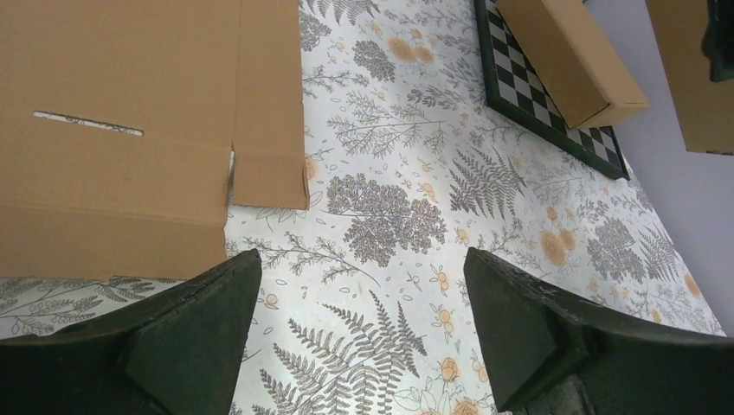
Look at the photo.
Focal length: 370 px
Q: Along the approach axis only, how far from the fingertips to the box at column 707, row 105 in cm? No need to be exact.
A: About 20 cm.
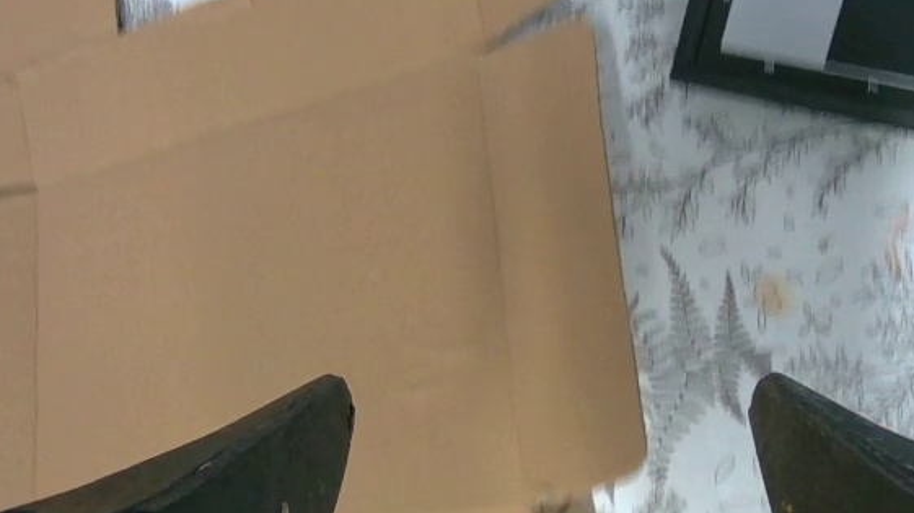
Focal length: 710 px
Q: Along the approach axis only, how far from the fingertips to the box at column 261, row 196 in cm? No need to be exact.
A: About 15 cm.
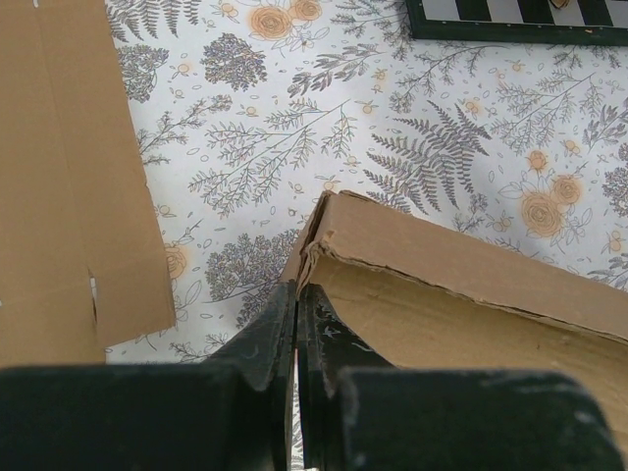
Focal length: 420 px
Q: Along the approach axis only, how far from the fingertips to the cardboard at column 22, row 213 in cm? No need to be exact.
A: About 14 cm.
